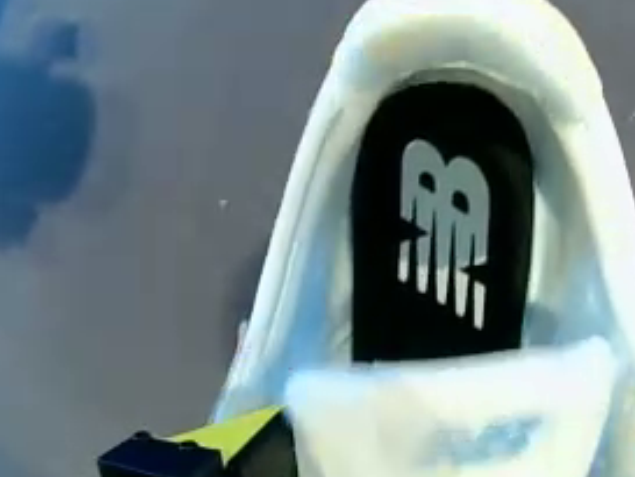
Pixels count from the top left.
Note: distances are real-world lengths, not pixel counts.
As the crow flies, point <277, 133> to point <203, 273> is 0.07m.
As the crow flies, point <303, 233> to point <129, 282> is 0.15m.
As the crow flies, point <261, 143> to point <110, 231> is 0.09m.
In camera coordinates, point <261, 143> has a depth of 0.22m.
